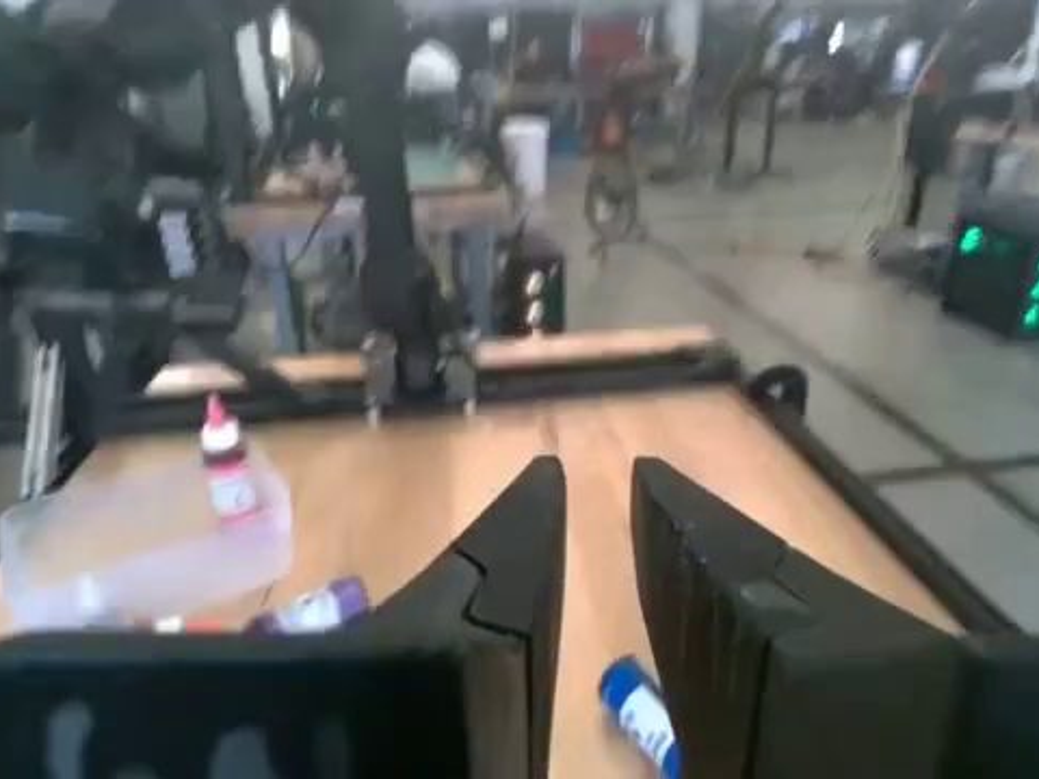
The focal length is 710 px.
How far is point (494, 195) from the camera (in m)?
2.076
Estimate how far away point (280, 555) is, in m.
0.530
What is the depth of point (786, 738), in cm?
5.8
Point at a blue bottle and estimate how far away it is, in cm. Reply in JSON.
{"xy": [630, 695], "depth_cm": 39.6}
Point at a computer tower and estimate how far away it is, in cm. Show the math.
Location: (1016, 249)
Edges: (989, 329), (1029, 208)
Apparent size = sqrt((1029 - 989)**2 + (329 - 208)**2) = 127 px
Real size ~ 52.7 cm
Distance = focal length * real size / apparent size = 710 * 52.7 / 127 = 294.6 cm
